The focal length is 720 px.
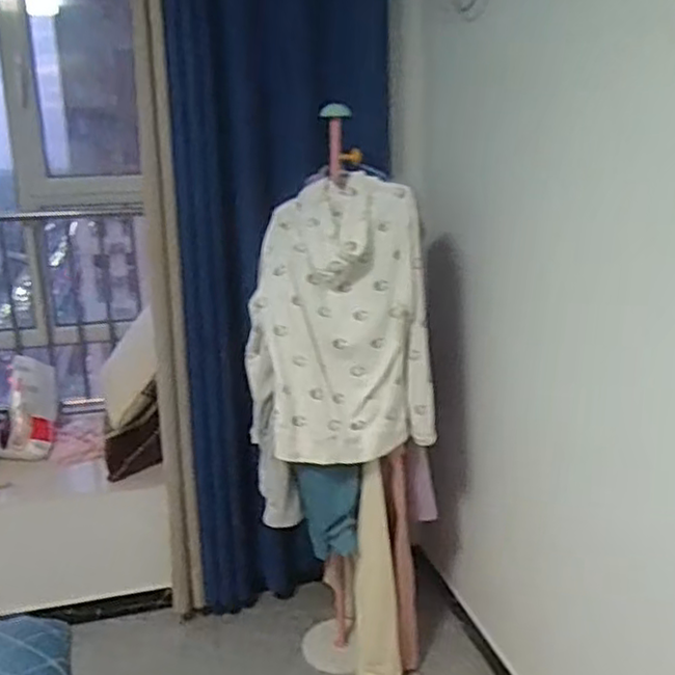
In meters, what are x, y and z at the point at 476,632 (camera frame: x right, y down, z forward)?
(0.442, 0.943, 2.283)

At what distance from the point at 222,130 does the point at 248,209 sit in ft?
0.78

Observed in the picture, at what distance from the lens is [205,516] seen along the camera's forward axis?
7.749 ft

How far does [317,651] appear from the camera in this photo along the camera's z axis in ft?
7.31

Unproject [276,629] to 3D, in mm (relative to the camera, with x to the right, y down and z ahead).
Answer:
(-199, 960, 2350)

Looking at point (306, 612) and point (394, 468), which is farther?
point (306, 612)

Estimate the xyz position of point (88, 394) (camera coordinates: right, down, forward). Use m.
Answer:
(-0.966, 0.220, 2.780)

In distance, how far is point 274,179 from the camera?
2147mm

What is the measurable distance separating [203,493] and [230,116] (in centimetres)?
118.4

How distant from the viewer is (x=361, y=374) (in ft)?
6.00

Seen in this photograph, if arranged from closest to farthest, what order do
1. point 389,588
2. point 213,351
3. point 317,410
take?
point 317,410
point 389,588
point 213,351

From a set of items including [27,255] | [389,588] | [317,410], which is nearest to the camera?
[317,410]

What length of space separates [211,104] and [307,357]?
2.600ft

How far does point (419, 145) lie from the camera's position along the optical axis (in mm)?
2414

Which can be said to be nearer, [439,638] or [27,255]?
[439,638]

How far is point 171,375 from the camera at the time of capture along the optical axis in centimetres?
222.5

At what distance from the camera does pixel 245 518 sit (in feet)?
7.85

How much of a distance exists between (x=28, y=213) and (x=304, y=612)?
1764 millimetres

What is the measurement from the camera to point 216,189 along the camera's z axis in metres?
2.10

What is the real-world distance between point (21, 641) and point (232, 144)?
138.2 centimetres

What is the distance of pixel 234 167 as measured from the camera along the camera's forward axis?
2.10 meters

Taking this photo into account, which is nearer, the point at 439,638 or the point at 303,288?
the point at 303,288

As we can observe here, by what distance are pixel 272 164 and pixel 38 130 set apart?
1.04 metres
